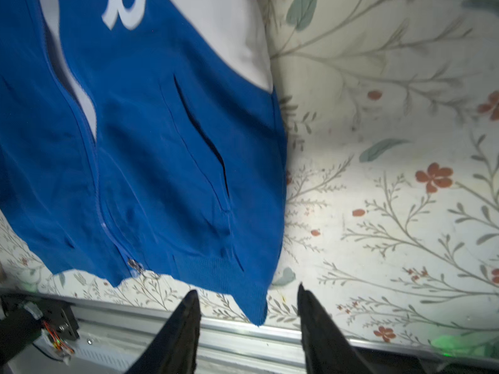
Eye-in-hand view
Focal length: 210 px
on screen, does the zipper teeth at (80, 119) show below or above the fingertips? Above
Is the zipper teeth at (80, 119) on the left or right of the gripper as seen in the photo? Left
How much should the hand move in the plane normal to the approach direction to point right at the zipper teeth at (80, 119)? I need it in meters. Left 0.176 metres, up 0.046 metres
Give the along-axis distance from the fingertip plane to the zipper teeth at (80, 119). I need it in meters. About 0.152 metres
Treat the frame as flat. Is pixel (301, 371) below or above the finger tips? Below
